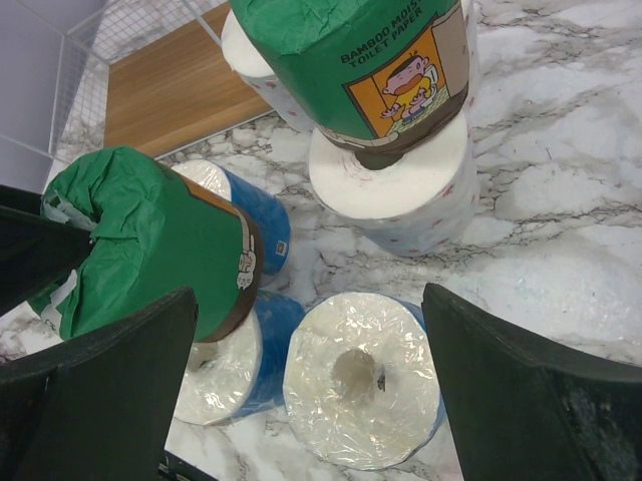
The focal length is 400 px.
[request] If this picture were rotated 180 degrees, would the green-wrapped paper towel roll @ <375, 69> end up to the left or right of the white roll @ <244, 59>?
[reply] left
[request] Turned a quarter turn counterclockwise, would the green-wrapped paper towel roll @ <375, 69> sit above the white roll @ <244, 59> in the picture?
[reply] yes
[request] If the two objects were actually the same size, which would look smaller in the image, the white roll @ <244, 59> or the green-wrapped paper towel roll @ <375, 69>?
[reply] the white roll
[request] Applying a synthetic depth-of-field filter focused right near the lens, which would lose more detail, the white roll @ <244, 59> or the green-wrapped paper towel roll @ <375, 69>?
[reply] the white roll
